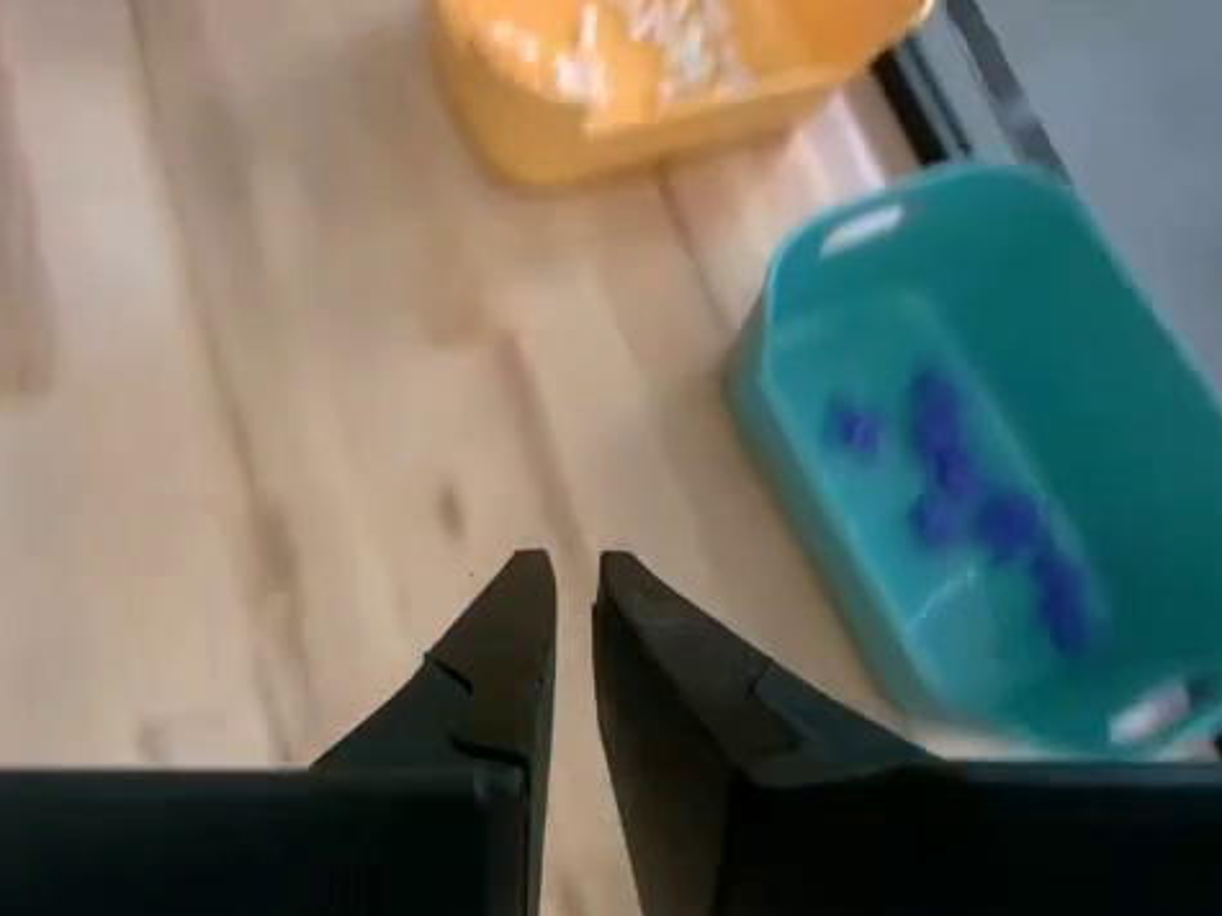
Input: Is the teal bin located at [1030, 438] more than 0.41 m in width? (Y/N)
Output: N
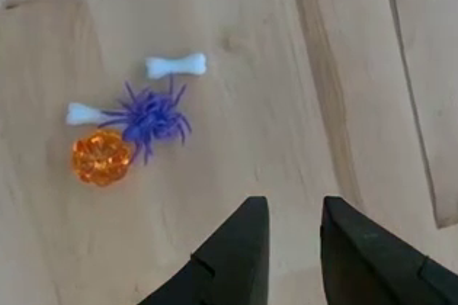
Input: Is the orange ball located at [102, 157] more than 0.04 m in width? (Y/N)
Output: N
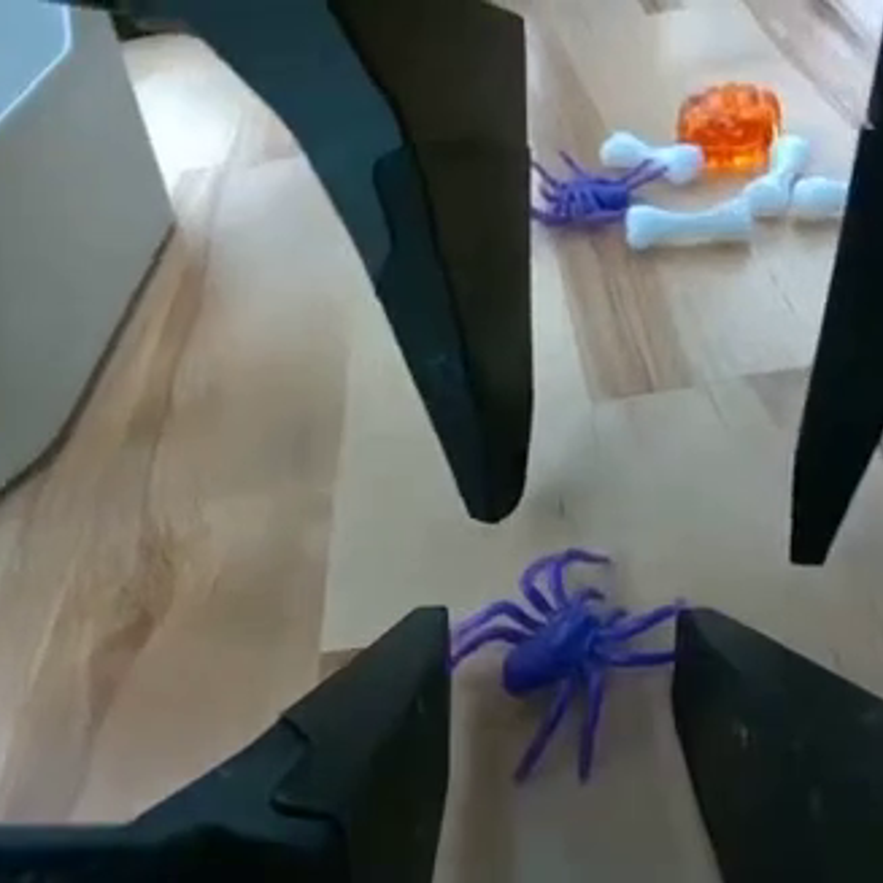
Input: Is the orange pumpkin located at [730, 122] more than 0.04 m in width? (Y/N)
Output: N
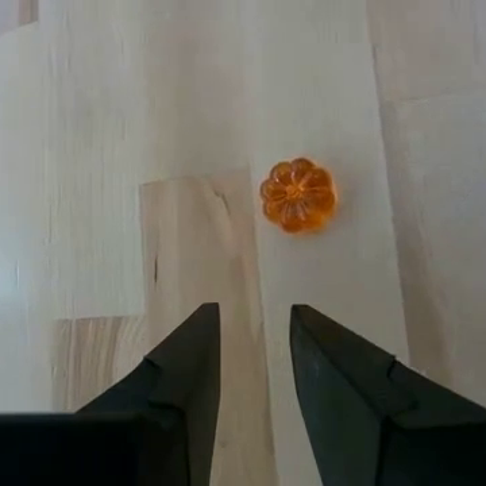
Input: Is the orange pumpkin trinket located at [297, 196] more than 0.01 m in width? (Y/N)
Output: Y
